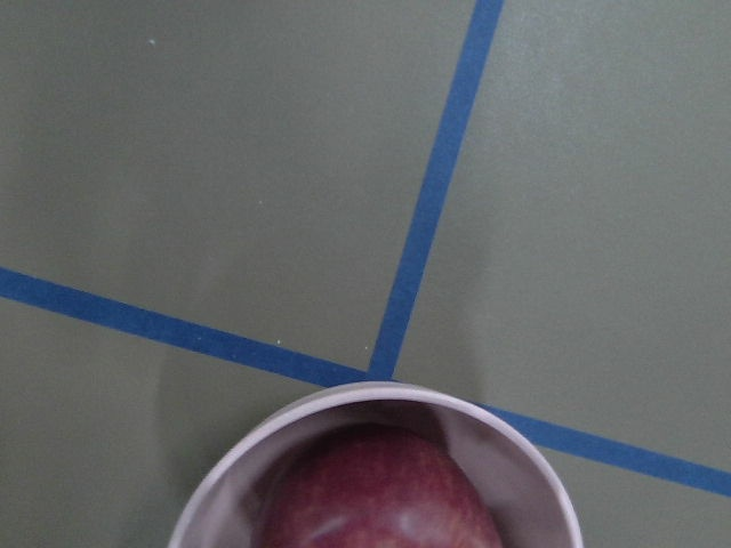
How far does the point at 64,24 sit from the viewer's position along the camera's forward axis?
0.18 metres

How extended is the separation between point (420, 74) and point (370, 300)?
0.281 feet

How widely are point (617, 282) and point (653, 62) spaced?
0.09 meters

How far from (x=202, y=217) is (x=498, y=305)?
0.12m

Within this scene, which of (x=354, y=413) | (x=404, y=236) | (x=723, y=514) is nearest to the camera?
(x=354, y=413)

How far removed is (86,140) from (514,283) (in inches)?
6.48

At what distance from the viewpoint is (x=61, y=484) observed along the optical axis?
19.3 cm

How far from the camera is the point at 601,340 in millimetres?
212

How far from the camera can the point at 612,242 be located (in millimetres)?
209

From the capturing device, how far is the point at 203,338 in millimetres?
195

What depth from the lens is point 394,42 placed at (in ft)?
0.63

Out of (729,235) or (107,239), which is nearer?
(107,239)

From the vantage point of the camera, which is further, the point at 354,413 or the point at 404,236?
the point at 404,236

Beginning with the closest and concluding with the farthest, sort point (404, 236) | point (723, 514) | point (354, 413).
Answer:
point (354, 413)
point (404, 236)
point (723, 514)

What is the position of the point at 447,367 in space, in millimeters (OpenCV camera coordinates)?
(32, 35, 206)

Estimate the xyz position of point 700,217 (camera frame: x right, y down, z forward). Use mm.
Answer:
(135, -24, 212)

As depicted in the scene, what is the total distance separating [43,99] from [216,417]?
5.01 inches

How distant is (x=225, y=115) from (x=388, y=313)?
0.306ft

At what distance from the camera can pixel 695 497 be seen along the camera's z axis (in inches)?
8.77

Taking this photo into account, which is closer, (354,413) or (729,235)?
(354,413)

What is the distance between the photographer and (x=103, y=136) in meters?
0.18

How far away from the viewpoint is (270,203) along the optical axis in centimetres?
19.3

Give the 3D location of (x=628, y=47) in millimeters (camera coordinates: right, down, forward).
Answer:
(101, -88, 203)
